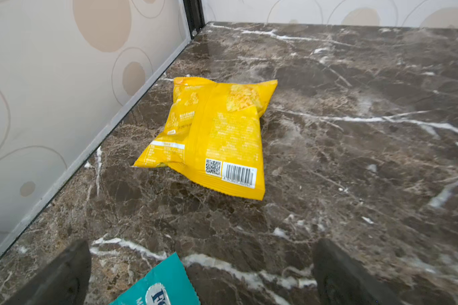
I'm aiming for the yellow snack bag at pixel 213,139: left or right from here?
right
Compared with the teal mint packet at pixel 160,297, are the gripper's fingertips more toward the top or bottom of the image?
The gripper's fingertips are nearer the top of the image than the teal mint packet at pixel 160,297.
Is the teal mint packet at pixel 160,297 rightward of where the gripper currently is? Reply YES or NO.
NO
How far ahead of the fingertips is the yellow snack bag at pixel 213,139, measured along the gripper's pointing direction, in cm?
Looks like 12.6 centimeters.
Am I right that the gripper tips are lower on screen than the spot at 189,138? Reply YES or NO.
YES.
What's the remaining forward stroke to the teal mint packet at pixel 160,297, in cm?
Around 3.3 centimeters to go.
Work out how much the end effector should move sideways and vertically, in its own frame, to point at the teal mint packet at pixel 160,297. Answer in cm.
Shift 2.8 centimeters left and 8.8 centimeters down.
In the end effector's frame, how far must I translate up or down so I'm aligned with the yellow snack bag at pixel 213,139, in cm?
You'd move 2.1 centimeters down.
